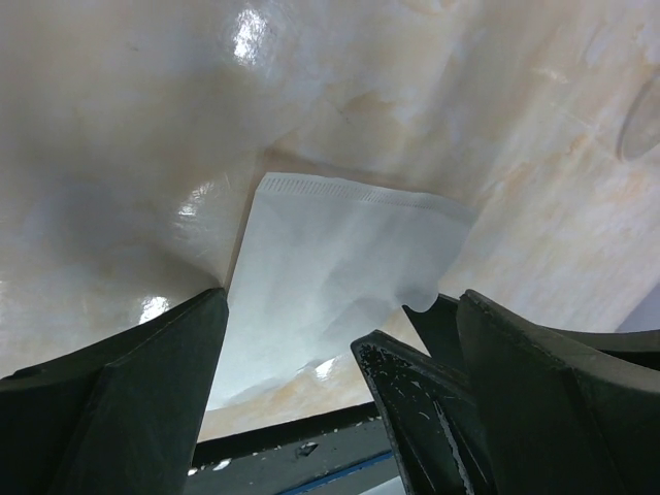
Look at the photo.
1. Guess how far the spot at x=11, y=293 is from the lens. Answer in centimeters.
10.9
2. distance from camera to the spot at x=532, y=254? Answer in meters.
0.285
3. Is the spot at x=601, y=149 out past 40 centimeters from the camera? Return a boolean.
False
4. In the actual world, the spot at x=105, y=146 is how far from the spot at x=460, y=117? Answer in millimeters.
129
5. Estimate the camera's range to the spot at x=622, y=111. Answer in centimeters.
23.5
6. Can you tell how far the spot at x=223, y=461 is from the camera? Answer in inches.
8.7
